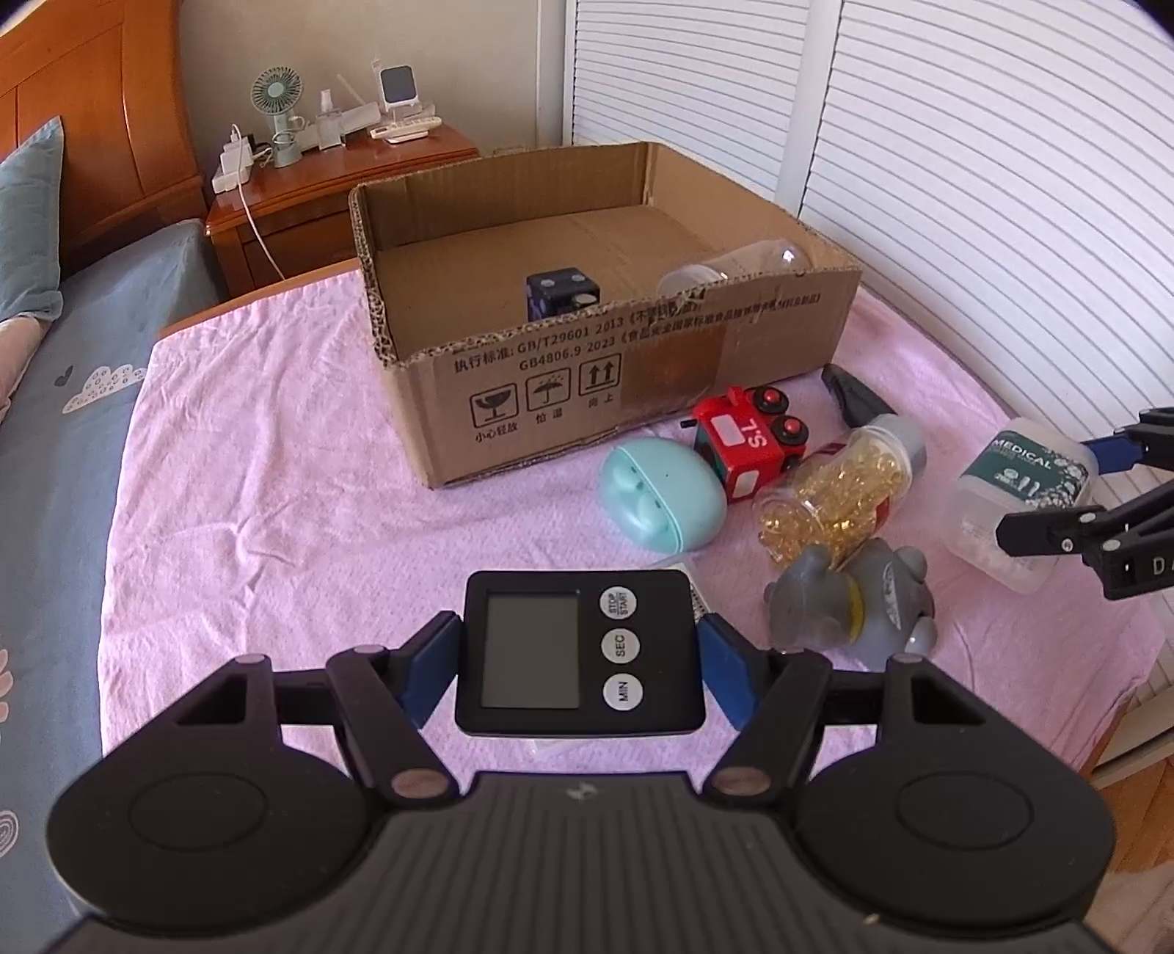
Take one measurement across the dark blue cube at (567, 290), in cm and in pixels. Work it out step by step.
Physical span: about 3.4 cm
Edge pixels: (526, 299), (597, 285)
Span in pixels = sqrt((597 - 526)^2 + (299 - 285)^2) = 72 px
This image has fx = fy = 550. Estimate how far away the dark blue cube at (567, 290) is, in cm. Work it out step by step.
Depth = focal length * physical span / span in pixels = 550 * 3.4 / 72 = 26.0 cm
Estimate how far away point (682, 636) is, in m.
0.139
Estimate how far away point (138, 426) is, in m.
0.272
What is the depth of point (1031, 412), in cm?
42.2
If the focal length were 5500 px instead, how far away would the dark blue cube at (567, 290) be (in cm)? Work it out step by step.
Depth = focal length * physical span / span in pixels = 5500 * 3.4 / 72 = 259.7 cm
